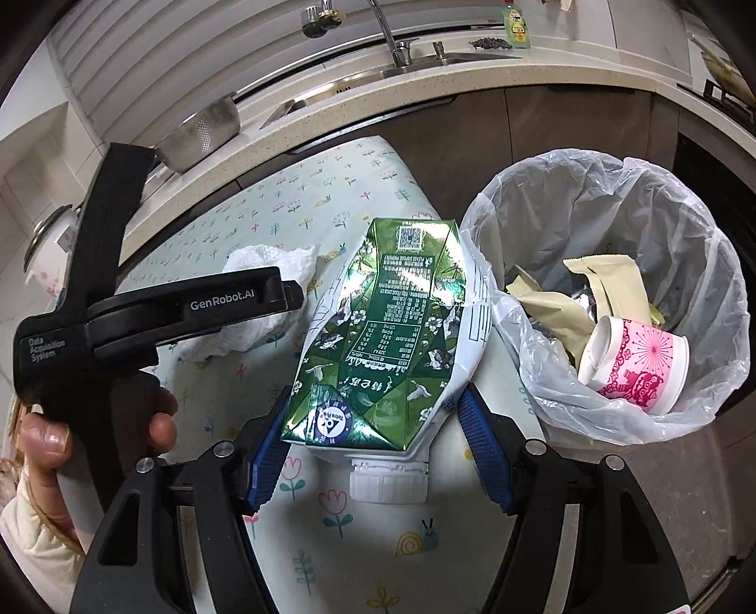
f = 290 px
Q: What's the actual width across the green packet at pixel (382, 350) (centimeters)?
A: Around 6.2 centimeters
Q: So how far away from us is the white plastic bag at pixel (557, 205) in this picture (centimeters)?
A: Around 23.9 centimeters
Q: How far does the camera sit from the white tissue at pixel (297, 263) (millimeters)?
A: Around 204 millimeters
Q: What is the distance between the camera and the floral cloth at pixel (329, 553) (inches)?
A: Around 3.9 inches
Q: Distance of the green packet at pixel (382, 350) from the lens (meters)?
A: Around 0.111 meters
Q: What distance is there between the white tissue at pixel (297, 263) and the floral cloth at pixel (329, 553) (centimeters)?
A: Around 18.3 centimeters
